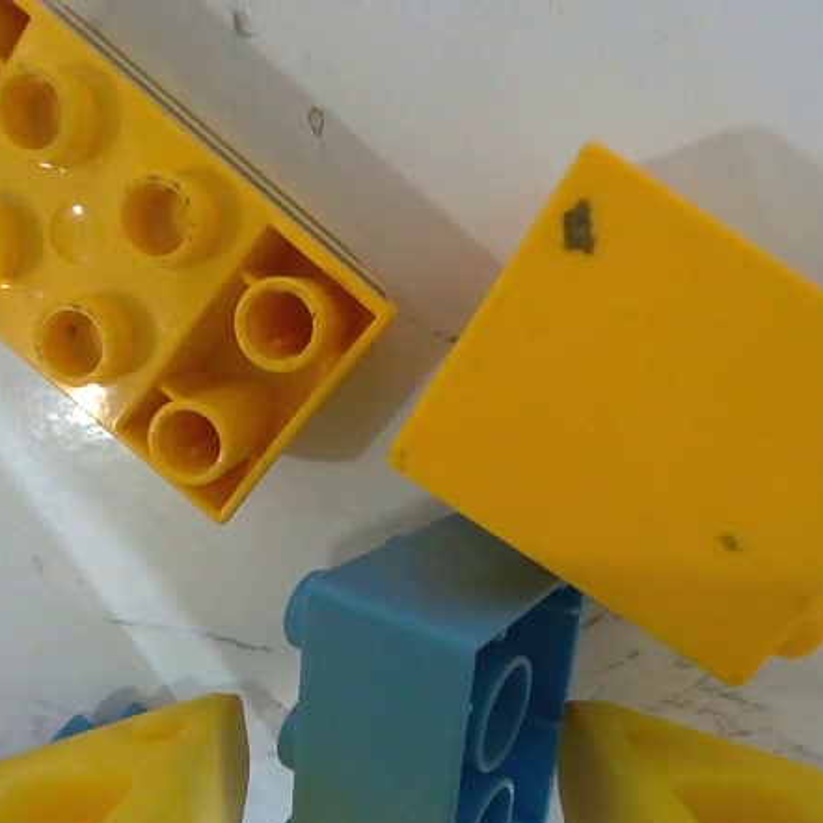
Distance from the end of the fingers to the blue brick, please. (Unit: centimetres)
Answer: 2.6 cm.
